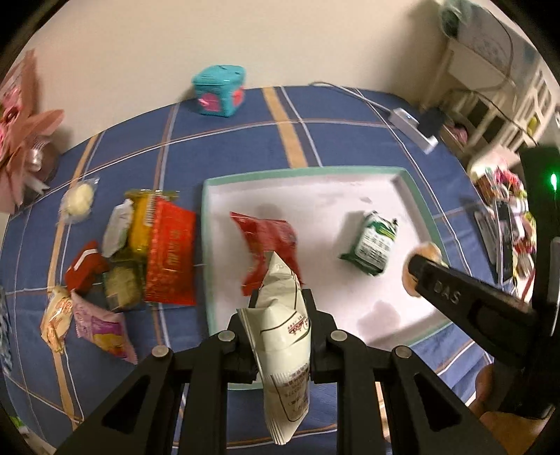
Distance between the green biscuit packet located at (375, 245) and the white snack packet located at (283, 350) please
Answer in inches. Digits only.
7.6
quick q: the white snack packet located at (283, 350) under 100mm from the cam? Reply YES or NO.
YES
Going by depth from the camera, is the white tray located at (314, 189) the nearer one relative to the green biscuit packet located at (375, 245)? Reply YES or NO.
NO
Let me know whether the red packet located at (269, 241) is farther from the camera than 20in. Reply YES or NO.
NO
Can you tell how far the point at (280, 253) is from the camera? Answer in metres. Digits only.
0.200
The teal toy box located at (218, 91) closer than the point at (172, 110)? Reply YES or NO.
YES
